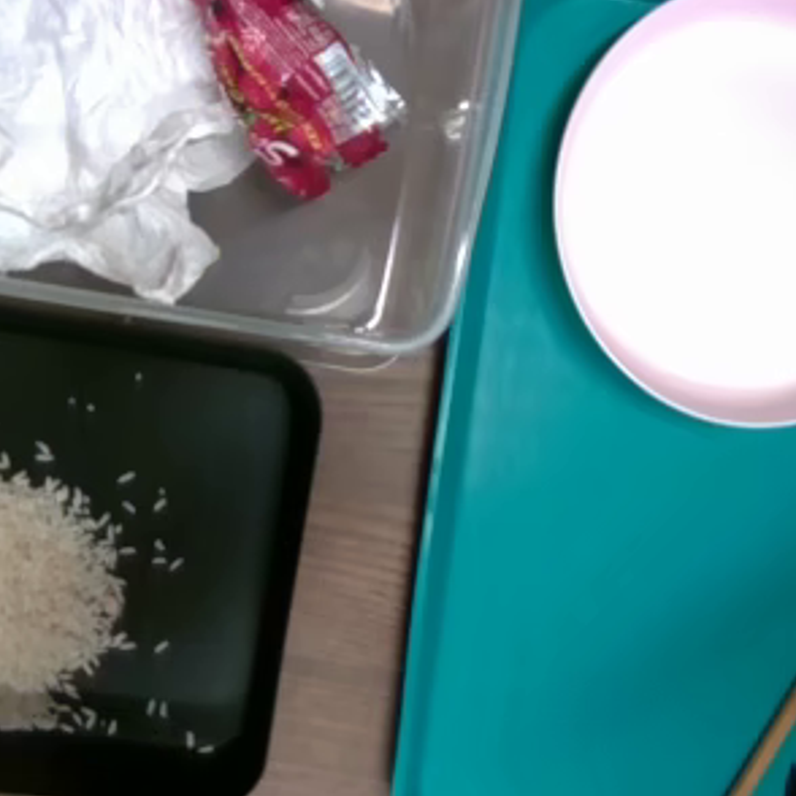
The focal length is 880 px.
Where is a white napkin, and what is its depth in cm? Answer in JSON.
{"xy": [52, 104], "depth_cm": 33.0}
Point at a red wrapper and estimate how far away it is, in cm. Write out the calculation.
Location: (318, 101)
Endpoints: (233, 102), (330, 27)
Size in the image = sqrt((330 - 233)^2 + (102 - 27)^2) = 123 px
Real size ≈ 5.0 cm
Depth = focal length * real size / size in the image = 880 * 5.0 / 123 = 35.8 cm
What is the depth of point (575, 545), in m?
0.398
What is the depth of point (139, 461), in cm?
37.2
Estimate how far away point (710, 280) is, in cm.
38.8
